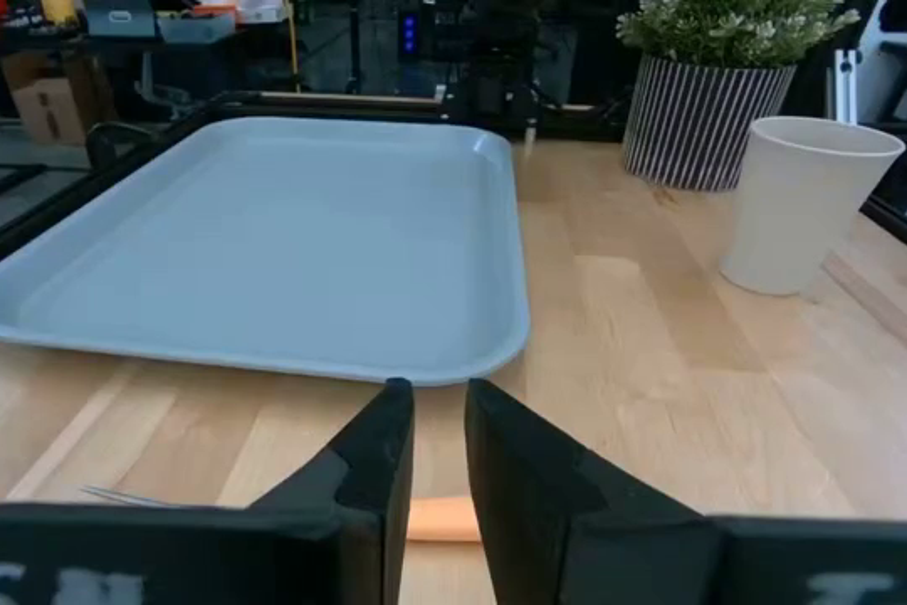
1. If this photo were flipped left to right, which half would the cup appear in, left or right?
Left.
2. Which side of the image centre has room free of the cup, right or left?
Left.
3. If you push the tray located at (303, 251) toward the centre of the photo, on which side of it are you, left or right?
Left.
